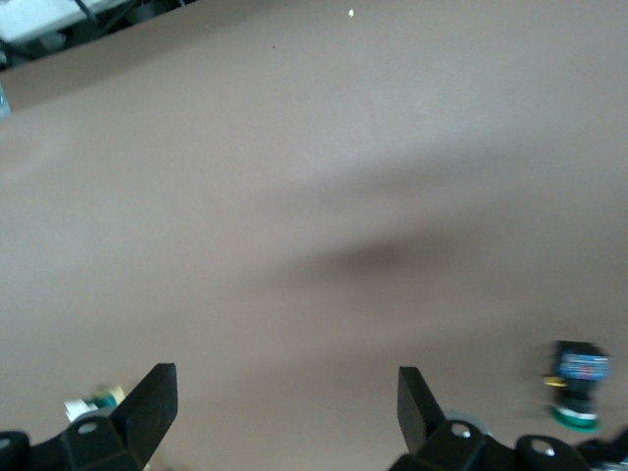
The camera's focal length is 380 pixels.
Q1. Less than 11 in between the lens and the surface at (564, 154)?
A1. no

Q2. How much distance separates the camera from the switch at (93, 401)? [inches]
A2. Estimated at 18.2 in.

Q3. quick q: the surface at (174, 328) under 10 in from the cam?
A3. no

Q4. Distance from camera: which is greater, the surface at (452, 41) or the surface at (263, 393)?
A4. I'd go with the surface at (263, 393).

Q5. camera to the surface at (429, 283) distance pls
[inches]
A5. Around 15.3 in.

Q6. Quick one: depth of the surface at (607, 208)? [inches]
A6. 13.6 in or so.

